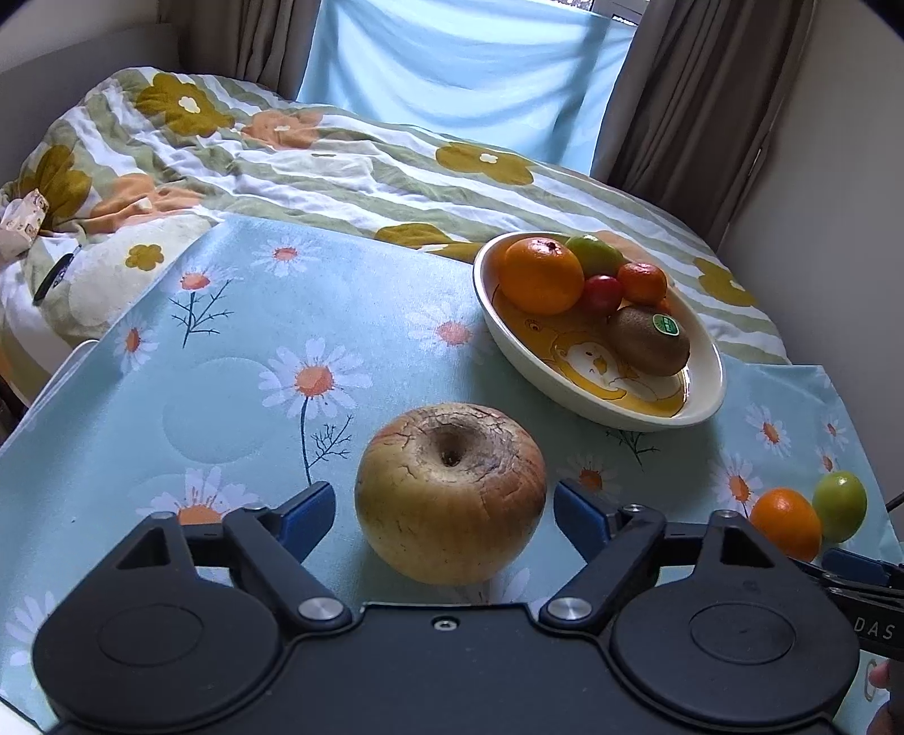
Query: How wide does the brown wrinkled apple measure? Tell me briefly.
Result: Maybe 6.3 centimeters.
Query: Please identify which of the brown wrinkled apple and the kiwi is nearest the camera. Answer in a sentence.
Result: That would be the brown wrinkled apple.
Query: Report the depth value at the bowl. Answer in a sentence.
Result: It's about 27.4 centimeters away.
